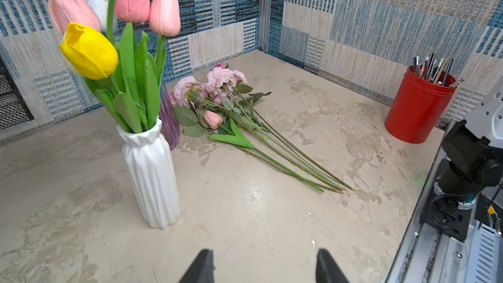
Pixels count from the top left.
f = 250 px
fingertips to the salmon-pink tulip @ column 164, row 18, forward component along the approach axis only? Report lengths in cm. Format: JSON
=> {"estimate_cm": 21.8}
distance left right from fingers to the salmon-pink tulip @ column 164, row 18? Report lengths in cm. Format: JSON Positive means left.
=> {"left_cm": 10.8}
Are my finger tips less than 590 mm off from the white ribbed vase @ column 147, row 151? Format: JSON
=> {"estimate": true}
